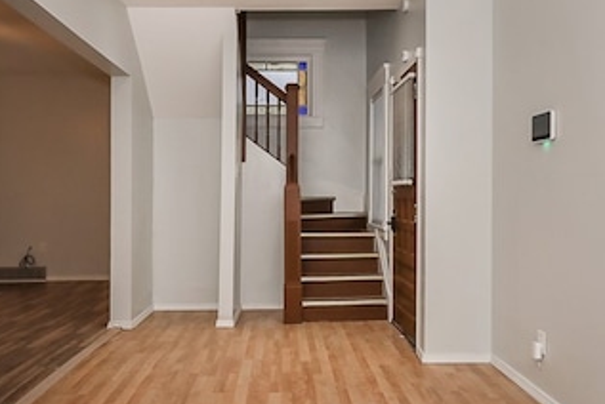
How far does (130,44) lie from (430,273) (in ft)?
10.1

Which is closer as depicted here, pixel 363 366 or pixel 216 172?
pixel 363 366

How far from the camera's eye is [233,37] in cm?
526

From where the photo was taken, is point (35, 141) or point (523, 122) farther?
point (35, 141)

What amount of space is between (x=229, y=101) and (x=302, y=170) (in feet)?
7.00

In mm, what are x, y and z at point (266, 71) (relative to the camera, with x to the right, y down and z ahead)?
(-427, -1524, 7324)

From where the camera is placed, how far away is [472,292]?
425cm

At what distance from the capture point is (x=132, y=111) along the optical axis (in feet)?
17.8

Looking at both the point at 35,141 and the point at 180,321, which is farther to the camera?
the point at 35,141

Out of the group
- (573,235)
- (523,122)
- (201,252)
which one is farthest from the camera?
(201,252)

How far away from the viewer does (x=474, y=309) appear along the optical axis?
13.9 ft

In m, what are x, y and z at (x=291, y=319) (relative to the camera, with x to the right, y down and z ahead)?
(-0.10, 1.01, 5.50)

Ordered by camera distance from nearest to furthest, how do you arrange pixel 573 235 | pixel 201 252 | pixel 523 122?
pixel 573 235
pixel 523 122
pixel 201 252

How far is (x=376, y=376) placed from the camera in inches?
155

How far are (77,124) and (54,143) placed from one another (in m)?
0.38

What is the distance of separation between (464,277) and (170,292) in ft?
10.1

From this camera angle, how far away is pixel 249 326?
5.42 metres

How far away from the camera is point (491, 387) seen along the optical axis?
369 centimetres

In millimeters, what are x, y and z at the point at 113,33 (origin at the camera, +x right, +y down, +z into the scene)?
(-1428, -1276, 4721)

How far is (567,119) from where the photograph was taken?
309 centimetres

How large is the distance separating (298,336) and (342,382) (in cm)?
128

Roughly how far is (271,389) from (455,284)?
1.43 meters

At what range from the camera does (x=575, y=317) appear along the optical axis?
3.04 m
